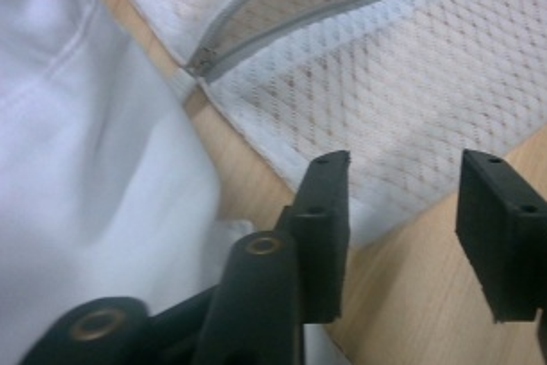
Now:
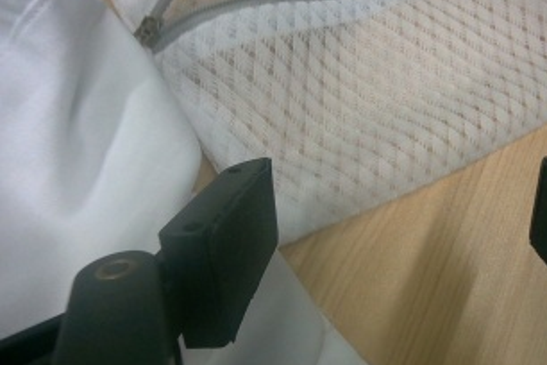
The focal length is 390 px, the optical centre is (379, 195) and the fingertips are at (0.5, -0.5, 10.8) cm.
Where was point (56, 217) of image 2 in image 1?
[75, 249]
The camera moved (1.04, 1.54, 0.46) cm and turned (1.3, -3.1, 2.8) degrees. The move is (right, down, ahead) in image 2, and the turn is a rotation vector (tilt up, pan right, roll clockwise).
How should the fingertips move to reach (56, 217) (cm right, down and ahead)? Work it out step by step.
In image 1: (75, 249)
Lens distortion: small
Corrected for the turn = (75, 249) rotated by (-1.3, 3.1, -2.8) degrees = (110, 270)
Disparity in x = 110 − 56 = 54 px
Pixels from centre = 110 − 379 = -269 px
Depth = (focal length × move right − pixels from centre × move ahead) / disparity = (390 × 1.04 − (-269) × 0.46) / 54 = (405.6 − (-123.74)) / 54 = 529.34 / 54 = 9.8 cm
Right of the camera = (x − centre x) × depth / focal length = (56 − 379) × 9.8 / 390 = -8.1 cm
Down from the camera = (y − centre y) × depth / focal length = (217 − 195) × 9.8 / 390 = 0.6 cm
From the fingertips = (right, down, depth) − fingertips = (-8.1, 0.6, 9.8) − (0.5, -0.5, 10.8) = (-8.6, 1.1, -1.0) cm
Would closing now pinch that exact spot? no
